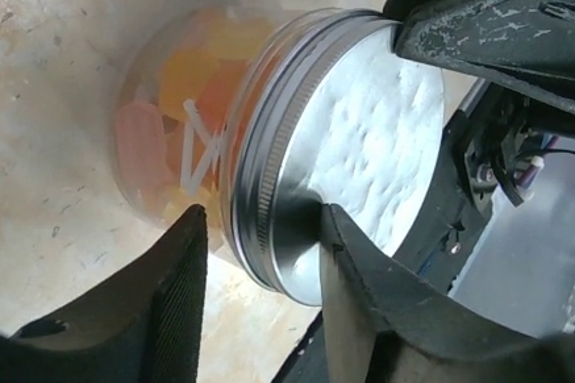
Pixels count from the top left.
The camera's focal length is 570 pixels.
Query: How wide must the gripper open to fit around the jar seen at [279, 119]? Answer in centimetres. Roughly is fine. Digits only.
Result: 7
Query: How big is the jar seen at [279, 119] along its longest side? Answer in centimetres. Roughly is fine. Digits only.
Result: 10
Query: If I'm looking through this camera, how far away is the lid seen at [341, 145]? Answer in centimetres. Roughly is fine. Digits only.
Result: 14
